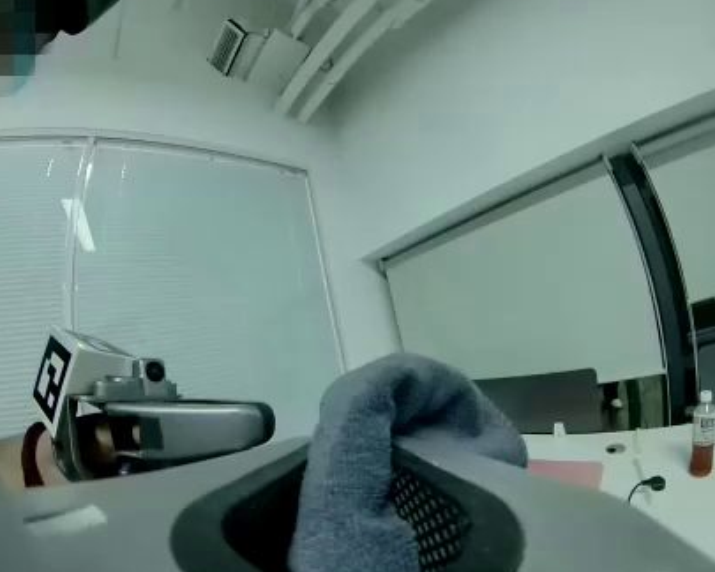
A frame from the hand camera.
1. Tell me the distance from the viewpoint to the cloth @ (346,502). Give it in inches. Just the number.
2.7
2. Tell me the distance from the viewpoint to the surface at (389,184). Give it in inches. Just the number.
55.5
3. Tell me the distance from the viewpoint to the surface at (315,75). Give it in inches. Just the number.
56.4
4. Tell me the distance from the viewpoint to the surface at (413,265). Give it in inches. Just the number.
57.7
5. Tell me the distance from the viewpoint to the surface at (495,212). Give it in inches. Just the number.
44.2
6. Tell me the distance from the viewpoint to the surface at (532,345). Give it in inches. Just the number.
39.2
